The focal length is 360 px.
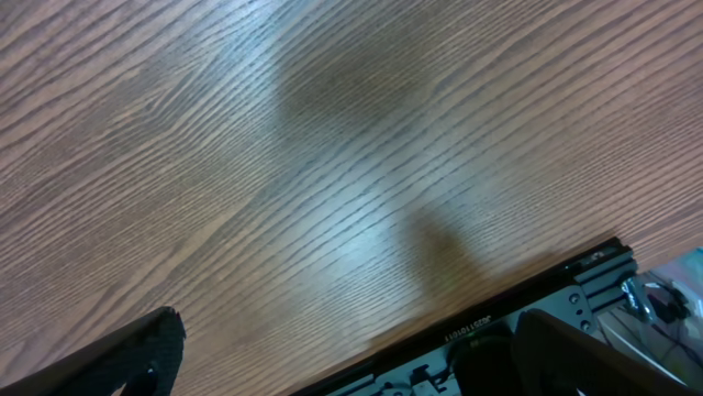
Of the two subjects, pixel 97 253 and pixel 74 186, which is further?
pixel 97 253

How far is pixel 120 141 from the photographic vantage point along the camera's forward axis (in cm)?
24.2

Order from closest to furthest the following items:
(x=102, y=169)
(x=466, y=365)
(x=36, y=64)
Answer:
(x=36, y=64)
(x=102, y=169)
(x=466, y=365)

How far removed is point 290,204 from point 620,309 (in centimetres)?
31.1

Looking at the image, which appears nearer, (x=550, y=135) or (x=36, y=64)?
(x=36, y=64)

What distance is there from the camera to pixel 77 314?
0.308 m

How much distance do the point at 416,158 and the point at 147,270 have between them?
23.5cm

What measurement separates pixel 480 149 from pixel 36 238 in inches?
13.53

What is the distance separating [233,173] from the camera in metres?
0.258

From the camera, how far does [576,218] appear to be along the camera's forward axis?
0.296 metres

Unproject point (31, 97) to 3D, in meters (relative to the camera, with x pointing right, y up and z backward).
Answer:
(-0.203, 0.063, -0.226)

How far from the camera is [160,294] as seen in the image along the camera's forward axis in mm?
304

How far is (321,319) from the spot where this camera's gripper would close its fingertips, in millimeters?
248

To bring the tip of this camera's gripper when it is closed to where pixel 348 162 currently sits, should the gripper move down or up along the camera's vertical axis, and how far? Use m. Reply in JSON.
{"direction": "up", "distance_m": 0.060}

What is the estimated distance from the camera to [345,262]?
0.988ft

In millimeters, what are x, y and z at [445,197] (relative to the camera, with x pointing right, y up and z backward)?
(76, -1, -279)

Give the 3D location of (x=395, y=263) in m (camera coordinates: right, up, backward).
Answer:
(0.041, -0.057, -0.305)

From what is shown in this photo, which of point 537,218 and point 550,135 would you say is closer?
point 550,135

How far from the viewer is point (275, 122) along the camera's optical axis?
0.244 m

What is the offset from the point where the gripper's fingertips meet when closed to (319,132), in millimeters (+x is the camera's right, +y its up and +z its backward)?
(-20, 79, -154)

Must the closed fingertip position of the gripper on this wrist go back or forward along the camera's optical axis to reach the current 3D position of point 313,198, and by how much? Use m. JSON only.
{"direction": "forward", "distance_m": 0.177}

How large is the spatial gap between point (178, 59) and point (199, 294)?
0.626 ft

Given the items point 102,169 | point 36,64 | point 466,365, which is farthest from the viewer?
point 466,365

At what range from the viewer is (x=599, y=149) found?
0.880 feet

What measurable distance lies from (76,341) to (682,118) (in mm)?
534

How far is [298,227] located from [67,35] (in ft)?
0.623

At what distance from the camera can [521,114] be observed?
0.252 metres
